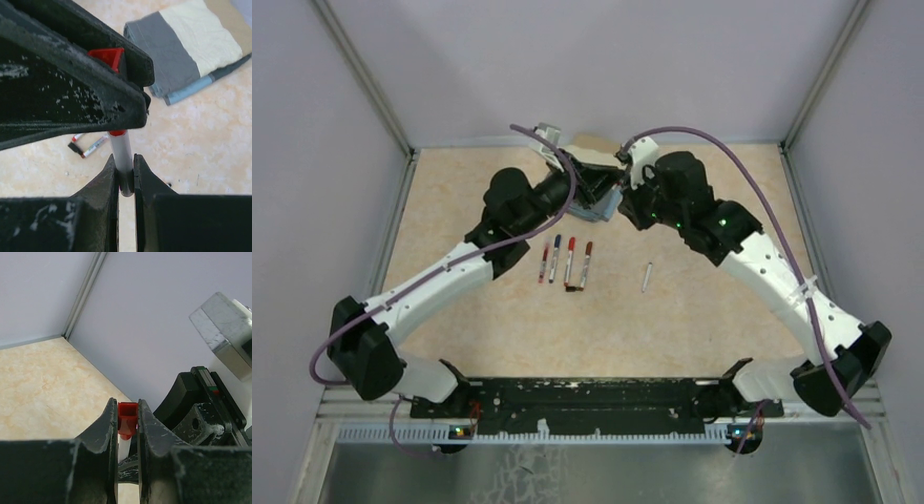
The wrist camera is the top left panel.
### Measured from the camera, is the surface at <102, 58> farther than the pen located at <120, 148>?
no

### If I'm looking through this camera, how far away is the surface at <202, 32>?
approx. 18.2 in

### What distance is there between the surface at <215, 79> and the pen located at <120, 148>?
approx. 16.7 in

### Distance of the surface at <102, 58> relative to the surface at <76, 28>?
approx. 0.5 in

### Tell me the distance between the surface at <202, 32> and the surface at <168, 135>.
approx. 9.9 in

### Does the camera see the surface at <215, 79> from a shorter distance than the surface at <76, 39>?
no

### What's the depth to the surface at <213, 175>?
approx. 16.6 in

### The surface at <168, 135> and the surface at <76, 28>: which one is nearer to the camera?
the surface at <76, 28>

